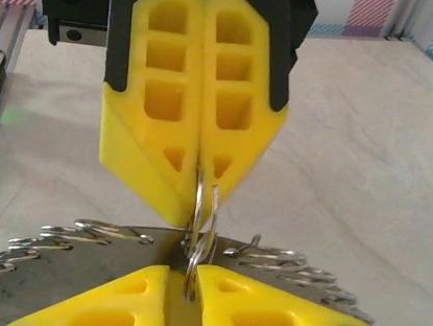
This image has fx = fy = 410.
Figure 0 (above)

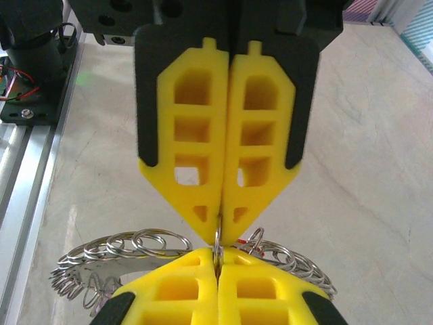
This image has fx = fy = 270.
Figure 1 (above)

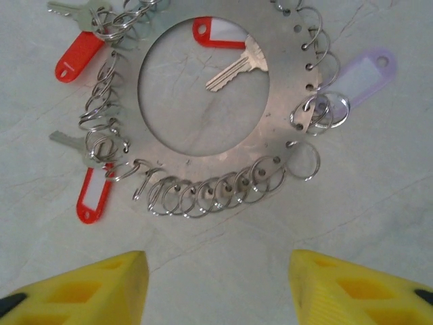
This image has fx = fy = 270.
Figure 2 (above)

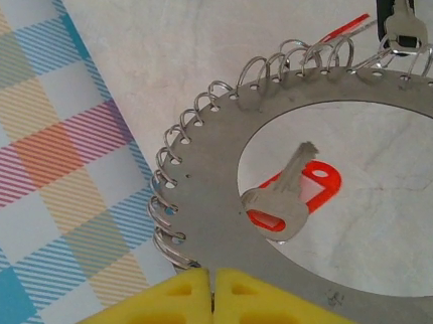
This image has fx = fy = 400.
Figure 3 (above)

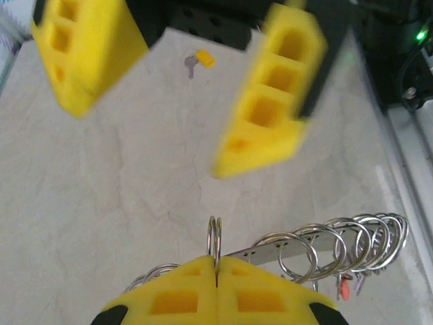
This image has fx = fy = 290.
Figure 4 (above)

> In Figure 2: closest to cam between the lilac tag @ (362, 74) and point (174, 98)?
lilac tag @ (362, 74)
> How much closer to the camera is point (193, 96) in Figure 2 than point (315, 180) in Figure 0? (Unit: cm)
30.7
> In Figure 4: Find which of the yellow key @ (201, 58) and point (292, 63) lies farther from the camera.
yellow key @ (201, 58)
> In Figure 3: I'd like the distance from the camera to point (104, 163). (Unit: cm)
70.8
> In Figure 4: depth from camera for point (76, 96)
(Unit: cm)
12.3
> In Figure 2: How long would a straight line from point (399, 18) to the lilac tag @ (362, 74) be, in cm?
3.5
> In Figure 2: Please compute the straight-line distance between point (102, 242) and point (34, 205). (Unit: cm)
6.4
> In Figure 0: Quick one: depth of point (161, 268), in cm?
8.9
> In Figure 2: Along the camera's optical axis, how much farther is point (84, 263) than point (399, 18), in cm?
4.9
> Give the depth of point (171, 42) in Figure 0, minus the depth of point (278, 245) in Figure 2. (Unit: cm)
-5.8
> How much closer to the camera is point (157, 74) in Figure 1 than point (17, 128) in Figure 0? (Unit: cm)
38.4
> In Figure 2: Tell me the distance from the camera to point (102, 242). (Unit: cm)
19.1
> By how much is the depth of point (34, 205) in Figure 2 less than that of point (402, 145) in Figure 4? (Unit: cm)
14.5
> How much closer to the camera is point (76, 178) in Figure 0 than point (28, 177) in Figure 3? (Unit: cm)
22.6
